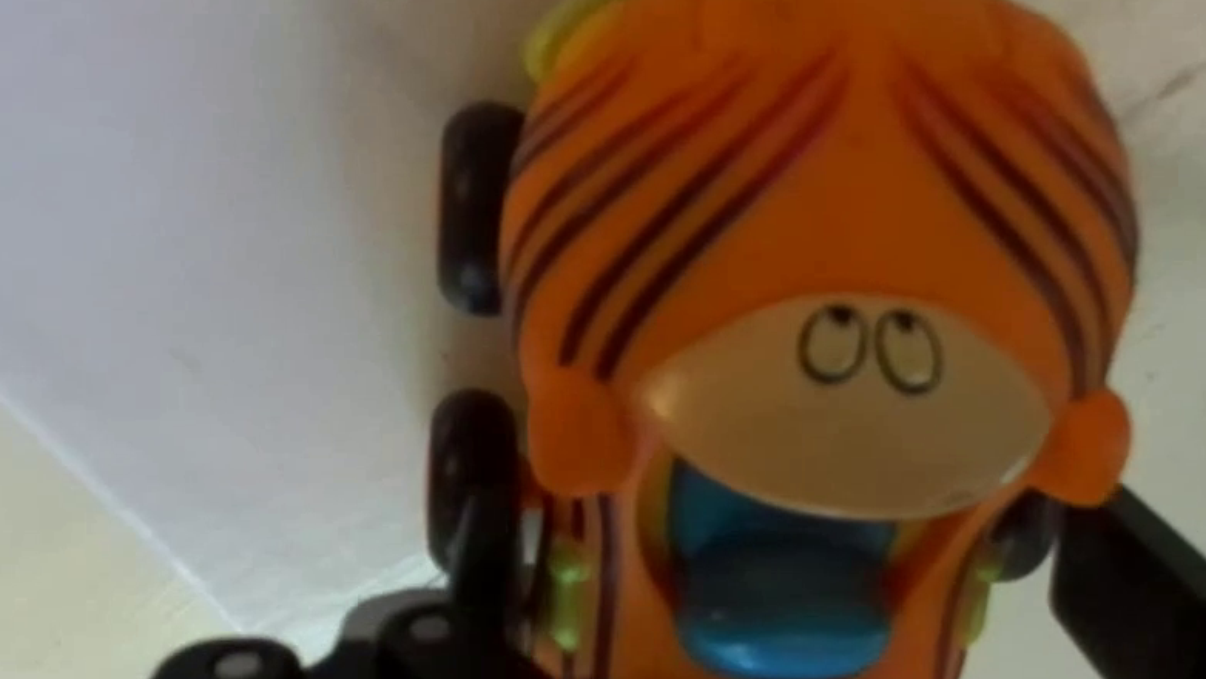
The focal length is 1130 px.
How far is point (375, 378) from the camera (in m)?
0.181
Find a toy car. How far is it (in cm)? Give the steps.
Position in the image: (788, 230)
Edges: (513, 338), (1106, 369)
Size in pixels = √((1106 - 513)² + (369 - 338)²) = 594 px
Real size ≈ 6.5 cm
Distance from the camera = focal length · real size / size in pixels = 1130 · 6.5 / 594 = 12.4 cm
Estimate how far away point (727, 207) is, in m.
0.117
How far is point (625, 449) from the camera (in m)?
0.122
